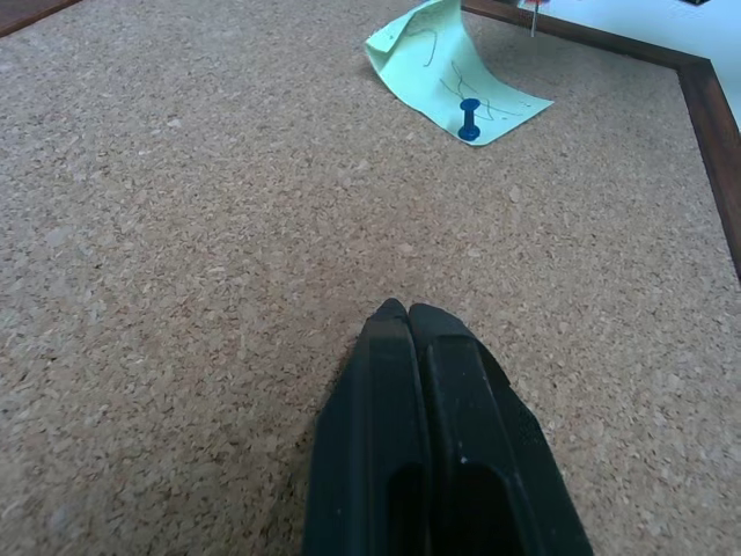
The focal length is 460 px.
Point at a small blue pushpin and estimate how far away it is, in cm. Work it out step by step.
Pixel: (469, 119)
Edges: (469, 99), (469, 140)
Span in pixels = 140 - 99 = 41 px
True span ≈ 1.4 cm
Distance from the camera = focal length · true span / span in pixels = 460 · 1.4 / 41 = 15.7 cm
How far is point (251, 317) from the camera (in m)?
0.102
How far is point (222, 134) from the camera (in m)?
0.142
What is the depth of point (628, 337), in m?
0.114
